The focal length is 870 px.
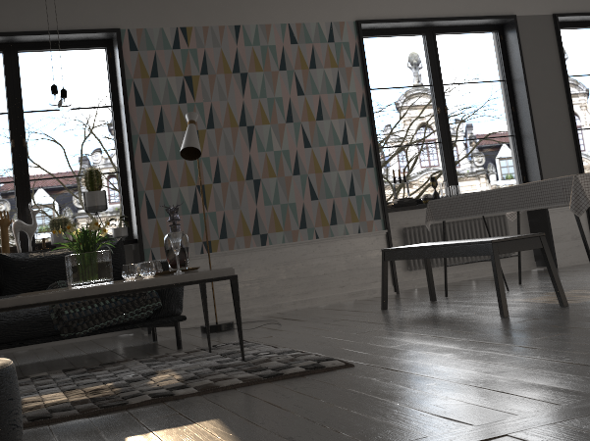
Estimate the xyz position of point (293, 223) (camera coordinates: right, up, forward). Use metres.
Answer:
(-0.02, -0.03, 7.88)

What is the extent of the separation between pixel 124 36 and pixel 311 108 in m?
1.83

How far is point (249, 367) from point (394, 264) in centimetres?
400

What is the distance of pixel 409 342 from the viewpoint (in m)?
4.65

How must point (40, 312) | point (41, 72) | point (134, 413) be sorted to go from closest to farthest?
point (134, 413)
point (40, 312)
point (41, 72)

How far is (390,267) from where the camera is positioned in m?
8.17

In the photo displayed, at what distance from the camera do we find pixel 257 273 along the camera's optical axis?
7.74 metres

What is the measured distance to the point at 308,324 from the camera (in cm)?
631

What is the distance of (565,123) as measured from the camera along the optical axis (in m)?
8.98

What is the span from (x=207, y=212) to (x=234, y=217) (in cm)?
24

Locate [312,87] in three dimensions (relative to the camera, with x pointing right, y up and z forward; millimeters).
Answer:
(165, 1242, 8036)

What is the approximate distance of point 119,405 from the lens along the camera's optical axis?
147 inches

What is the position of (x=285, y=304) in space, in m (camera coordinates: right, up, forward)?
(-0.09, -0.73, 7.79)

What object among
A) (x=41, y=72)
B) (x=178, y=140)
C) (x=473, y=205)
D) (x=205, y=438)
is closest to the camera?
(x=205, y=438)

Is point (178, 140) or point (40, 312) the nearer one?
point (40, 312)

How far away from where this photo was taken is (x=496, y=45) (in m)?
9.23

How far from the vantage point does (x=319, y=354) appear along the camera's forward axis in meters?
4.64

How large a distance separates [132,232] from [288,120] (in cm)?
173

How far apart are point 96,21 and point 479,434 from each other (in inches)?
230

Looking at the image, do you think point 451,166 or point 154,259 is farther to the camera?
point 451,166

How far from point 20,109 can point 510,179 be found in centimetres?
4010

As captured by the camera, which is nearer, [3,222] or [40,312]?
[40,312]

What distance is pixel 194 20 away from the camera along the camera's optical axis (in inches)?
303
